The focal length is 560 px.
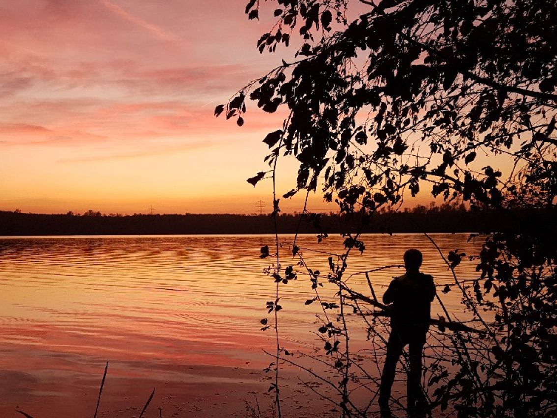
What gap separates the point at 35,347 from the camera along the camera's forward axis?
14.5 meters

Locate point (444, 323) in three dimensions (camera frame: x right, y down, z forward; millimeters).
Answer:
(1473, 1022, 5089)

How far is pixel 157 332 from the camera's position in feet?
54.2

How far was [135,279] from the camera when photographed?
3379cm

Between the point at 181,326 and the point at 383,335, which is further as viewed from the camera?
the point at 181,326

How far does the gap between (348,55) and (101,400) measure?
777 cm

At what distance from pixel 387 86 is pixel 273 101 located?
853mm

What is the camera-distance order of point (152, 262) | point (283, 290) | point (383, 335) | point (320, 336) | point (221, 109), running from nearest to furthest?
point (221, 109)
point (383, 335)
point (320, 336)
point (283, 290)
point (152, 262)

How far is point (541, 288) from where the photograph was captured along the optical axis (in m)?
5.22

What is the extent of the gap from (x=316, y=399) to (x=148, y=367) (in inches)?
170

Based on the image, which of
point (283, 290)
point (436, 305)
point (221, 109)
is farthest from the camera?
point (283, 290)

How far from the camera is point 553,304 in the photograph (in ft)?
16.6

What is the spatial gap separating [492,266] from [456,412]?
4755 mm

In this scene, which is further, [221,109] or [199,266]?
[199,266]

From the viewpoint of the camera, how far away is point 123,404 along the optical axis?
31.0 feet

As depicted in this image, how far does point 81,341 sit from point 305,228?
1159cm

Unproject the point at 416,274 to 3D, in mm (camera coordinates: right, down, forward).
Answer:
(2045, 985, 8479)

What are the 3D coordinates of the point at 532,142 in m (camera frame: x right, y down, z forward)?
(2.25, -0.59, 5.20)

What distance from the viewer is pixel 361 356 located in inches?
501

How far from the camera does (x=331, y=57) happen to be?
4.55 metres

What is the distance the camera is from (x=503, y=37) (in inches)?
196

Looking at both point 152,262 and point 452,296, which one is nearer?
point 452,296

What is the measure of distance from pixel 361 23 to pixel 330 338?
39.6 ft
